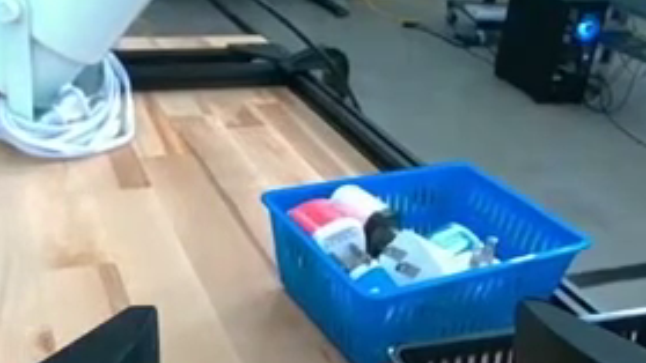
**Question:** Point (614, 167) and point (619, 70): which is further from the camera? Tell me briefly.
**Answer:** Looks like point (619, 70).

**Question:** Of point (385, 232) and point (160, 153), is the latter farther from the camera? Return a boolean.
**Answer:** True

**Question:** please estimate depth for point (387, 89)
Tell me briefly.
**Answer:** Its depth is about 3.56 m.

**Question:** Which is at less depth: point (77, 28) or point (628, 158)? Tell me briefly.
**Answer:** Point (77, 28), it seems.

